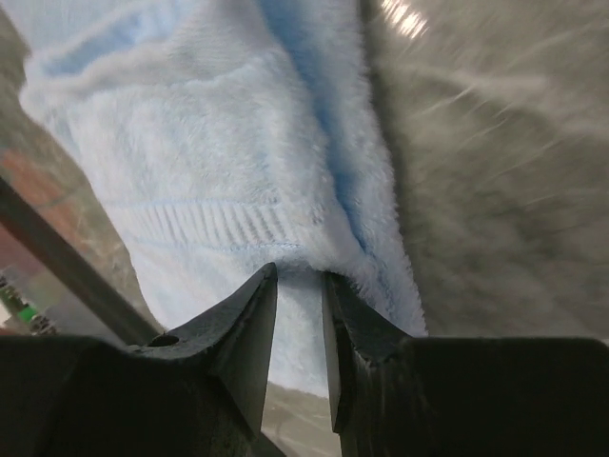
the blue towel seen at x=214, y=119 distance along gripper axis (centimeters) ... 2.8
the blue towel seen at x=214, y=119 left or right of hand ... left
